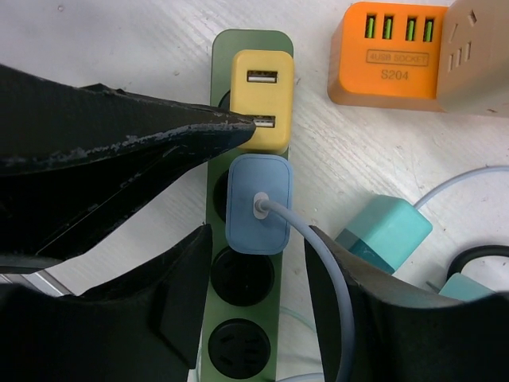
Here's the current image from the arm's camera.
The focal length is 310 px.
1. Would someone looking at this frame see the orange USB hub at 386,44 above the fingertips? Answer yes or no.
yes
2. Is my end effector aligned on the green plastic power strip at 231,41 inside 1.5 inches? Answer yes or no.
no
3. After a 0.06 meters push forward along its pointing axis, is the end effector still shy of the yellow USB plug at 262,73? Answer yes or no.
no
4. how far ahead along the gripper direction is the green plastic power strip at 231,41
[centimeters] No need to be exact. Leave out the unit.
9
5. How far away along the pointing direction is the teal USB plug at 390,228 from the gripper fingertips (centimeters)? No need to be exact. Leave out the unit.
1
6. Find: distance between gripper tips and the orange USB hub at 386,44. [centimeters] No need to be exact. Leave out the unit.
12
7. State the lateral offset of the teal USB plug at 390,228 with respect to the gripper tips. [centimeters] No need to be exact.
right by 7
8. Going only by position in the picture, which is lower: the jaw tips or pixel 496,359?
pixel 496,359
